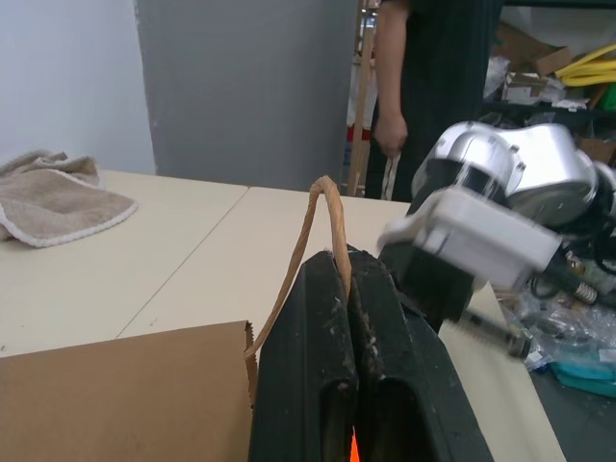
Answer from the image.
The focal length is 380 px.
Question: Along the viewing direction, how far away is the spot at pixel <495, 413>? [centimetres] Format: JSON
Answer: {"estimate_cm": 30.5}

Question: Could you tell me how far apart the towel at <52, 196> and the spot at pixel <566, 219> really are? [centimetres] Format: JSON
Answer: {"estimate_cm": 63.4}

Question: Please determine whether the spot at pixel <157, 170> is closer to the camera than the towel at <52, 196>. Format: JSON
Answer: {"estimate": false}

Question: Which is nearest the camera out of the spot at pixel <129, 198> and the spot at pixel <583, 350>? Format: JSON
Answer: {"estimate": "spot at pixel <129, 198>"}

Question: I need the depth offset of the spot at pixel <47, 193> relative to the spot at pixel <566, 219>, please. [centimetres] Format: JSON
Answer: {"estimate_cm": 28.4}

Question: For this image, determine the depth of the spot at pixel <141, 135>. [centimetres] Format: JSON
Answer: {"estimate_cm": 91.9}

